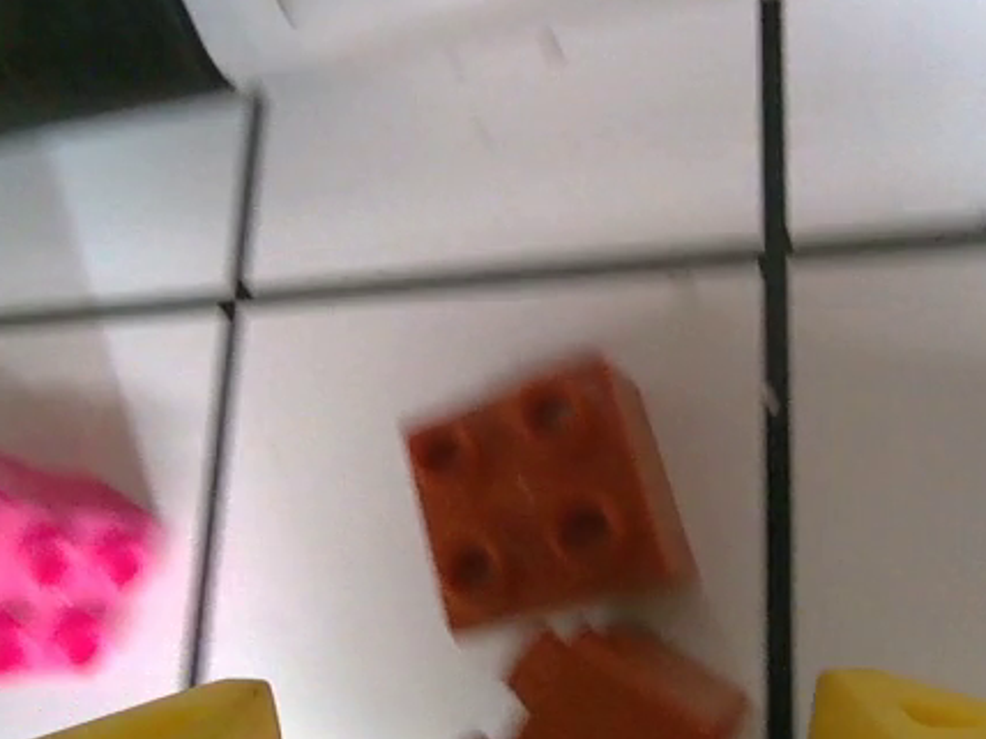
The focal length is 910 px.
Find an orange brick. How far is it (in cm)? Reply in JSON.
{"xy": [544, 484], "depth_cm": 12.0}
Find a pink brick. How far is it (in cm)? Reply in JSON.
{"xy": [1, 565], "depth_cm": 14.1}
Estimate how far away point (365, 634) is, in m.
0.15
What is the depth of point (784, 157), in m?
0.14
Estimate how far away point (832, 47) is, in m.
0.14
